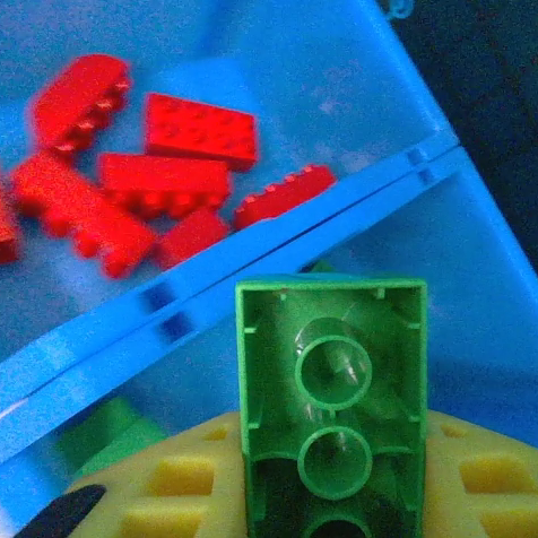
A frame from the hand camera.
Which edge should a side-to-side scan start from, left or right, if the red legos is meant to come ahead of the held green lego near <332, 391>?
Left.

If the held green lego near <332, 391> is nudged a bit to the right in the camera view, does the horizontal gap between it and the red legos shrink?
No.

With a depth crop keeping only points farther than some threshold, which of the held green lego near <332, 391> or the red legos could be kept while the other is removed?
The red legos.

